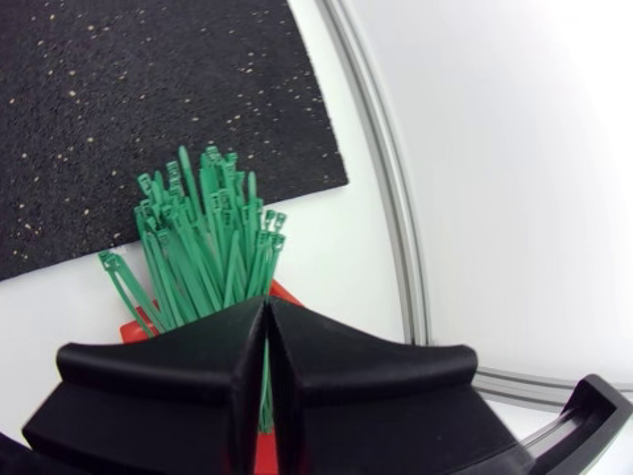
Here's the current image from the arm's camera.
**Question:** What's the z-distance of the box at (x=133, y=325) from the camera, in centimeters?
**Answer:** 19.9 cm

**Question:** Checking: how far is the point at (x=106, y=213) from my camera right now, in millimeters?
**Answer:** 229 mm

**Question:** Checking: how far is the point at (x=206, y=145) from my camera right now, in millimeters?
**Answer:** 294 mm

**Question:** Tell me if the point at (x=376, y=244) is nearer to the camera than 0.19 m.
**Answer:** No

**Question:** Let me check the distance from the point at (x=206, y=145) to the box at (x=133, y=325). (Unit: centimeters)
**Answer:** 19.7 cm

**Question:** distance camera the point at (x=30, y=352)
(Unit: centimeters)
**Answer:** 17.6 cm

